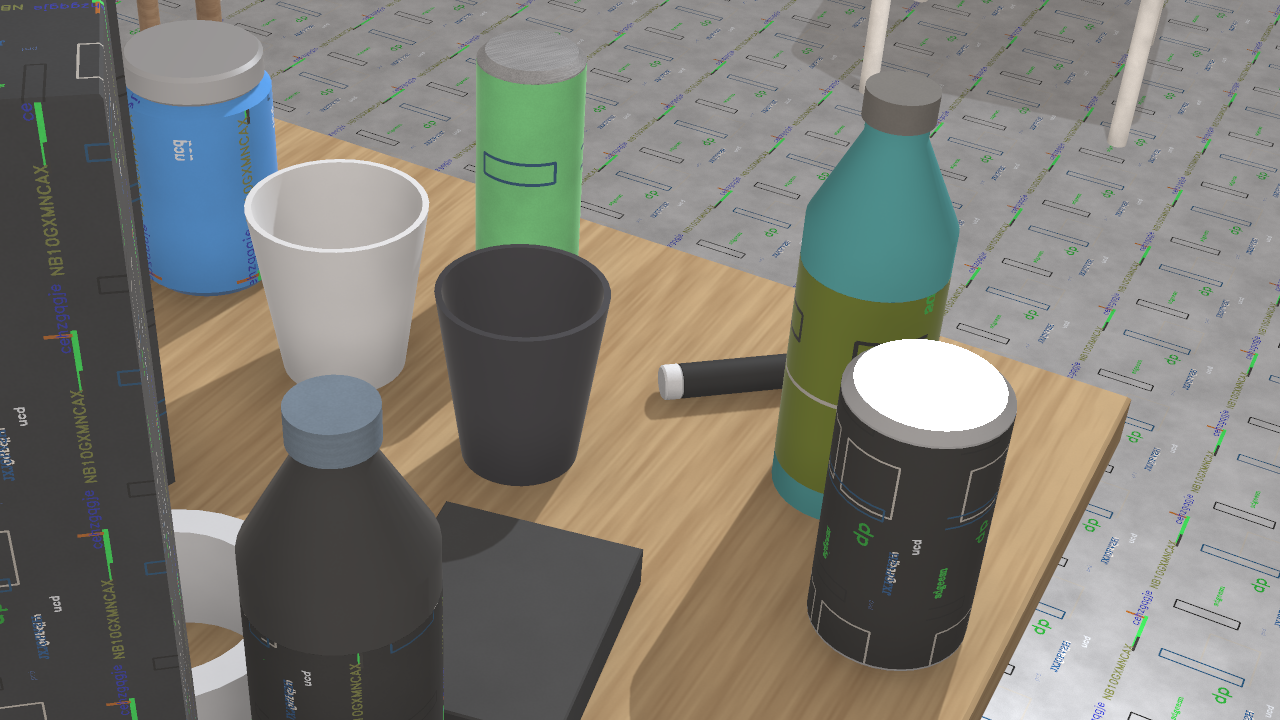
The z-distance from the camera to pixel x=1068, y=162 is 254.2cm.
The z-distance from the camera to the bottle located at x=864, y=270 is 69.8cm.
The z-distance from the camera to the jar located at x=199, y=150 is 83.5cm.
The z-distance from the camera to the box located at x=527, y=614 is 68.6cm.
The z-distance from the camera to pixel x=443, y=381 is 84.3cm.
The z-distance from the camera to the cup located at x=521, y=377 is 73.7cm.
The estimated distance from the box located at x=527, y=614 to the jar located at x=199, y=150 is 29.9cm.
